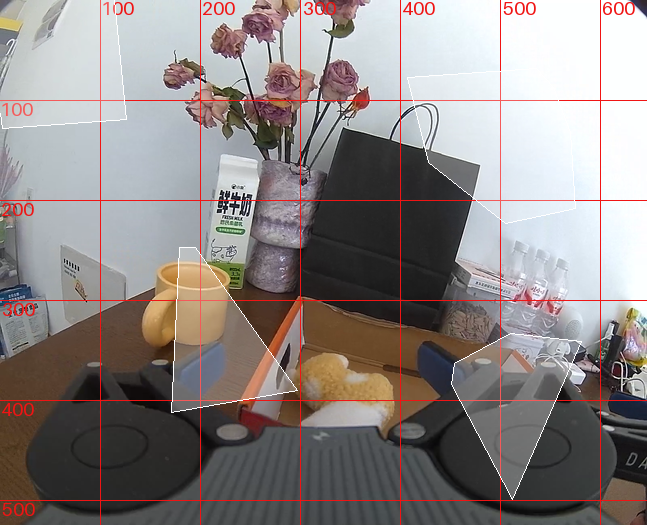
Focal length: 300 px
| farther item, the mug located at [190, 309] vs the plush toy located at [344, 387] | the mug |
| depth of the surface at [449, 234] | 0.477 m |
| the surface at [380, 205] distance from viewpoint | 0.500 m |
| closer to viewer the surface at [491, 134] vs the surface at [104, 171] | the surface at [491, 134] |
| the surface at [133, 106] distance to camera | 0.667 m |
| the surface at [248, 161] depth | 0.502 m |
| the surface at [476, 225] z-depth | 0.569 m |
